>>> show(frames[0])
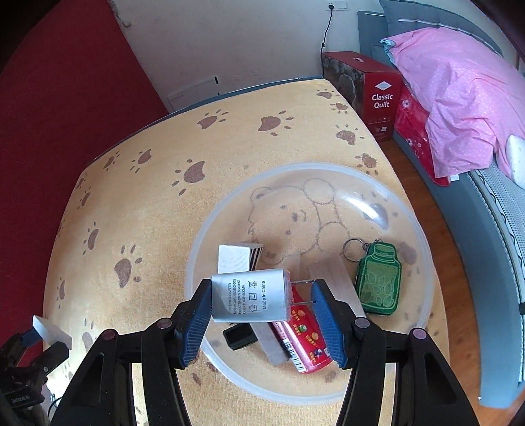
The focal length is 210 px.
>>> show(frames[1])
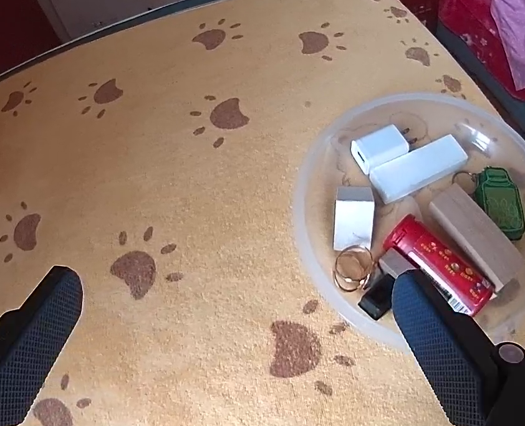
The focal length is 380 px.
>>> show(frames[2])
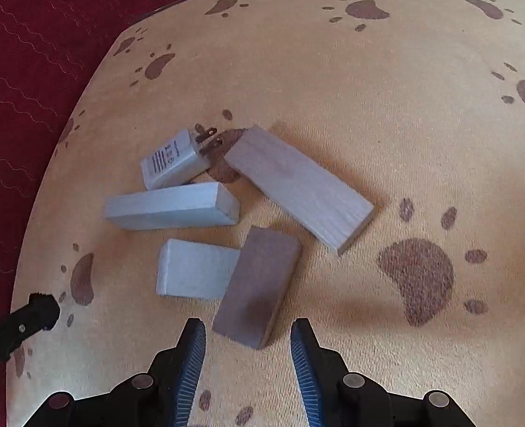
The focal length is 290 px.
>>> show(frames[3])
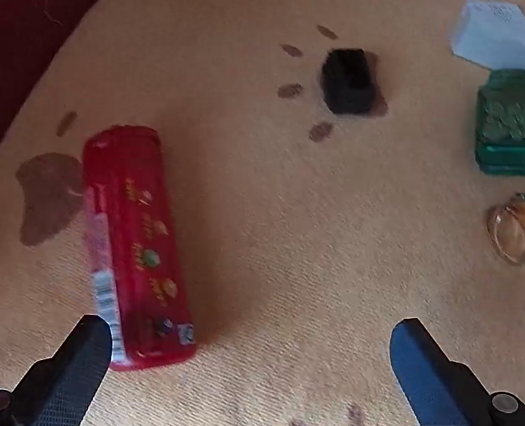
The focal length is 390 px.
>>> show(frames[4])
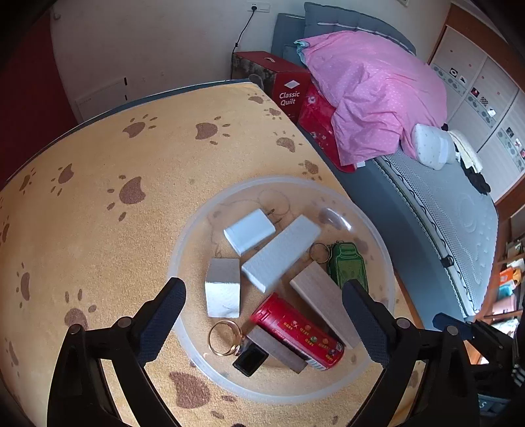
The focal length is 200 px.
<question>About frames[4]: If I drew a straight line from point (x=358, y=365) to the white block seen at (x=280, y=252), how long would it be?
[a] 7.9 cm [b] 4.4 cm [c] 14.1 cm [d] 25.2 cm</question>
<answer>c</answer>
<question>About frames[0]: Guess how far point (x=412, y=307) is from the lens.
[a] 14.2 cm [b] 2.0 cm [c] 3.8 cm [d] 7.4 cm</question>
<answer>a</answer>
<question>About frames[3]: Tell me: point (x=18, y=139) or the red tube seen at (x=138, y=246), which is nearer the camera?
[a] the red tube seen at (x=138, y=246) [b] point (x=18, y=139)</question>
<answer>a</answer>
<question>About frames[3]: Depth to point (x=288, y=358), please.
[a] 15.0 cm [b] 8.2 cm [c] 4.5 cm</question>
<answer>a</answer>
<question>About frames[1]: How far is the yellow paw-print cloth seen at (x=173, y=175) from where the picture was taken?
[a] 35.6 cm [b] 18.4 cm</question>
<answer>a</answer>
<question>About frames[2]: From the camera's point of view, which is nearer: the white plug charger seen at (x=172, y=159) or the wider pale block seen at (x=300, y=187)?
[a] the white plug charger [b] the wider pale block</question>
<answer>b</answer>
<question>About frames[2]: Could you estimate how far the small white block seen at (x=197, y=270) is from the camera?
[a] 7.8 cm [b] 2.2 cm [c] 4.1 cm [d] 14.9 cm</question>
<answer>d</answer>
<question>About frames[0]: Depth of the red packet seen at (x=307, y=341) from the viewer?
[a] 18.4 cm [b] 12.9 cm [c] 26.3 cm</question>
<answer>b</answer>
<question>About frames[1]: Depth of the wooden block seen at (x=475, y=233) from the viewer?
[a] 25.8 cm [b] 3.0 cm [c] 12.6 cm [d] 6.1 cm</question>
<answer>a</answer>
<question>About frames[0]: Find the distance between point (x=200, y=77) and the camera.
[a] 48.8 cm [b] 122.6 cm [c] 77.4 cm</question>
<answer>b</answer>
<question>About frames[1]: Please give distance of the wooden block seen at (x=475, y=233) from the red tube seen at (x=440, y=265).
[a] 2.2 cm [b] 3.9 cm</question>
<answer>b</answer>
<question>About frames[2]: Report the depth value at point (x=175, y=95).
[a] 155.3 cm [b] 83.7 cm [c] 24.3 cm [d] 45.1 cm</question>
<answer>c</answer>
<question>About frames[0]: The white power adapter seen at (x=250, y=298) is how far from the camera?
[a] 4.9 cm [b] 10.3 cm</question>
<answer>b</answer>
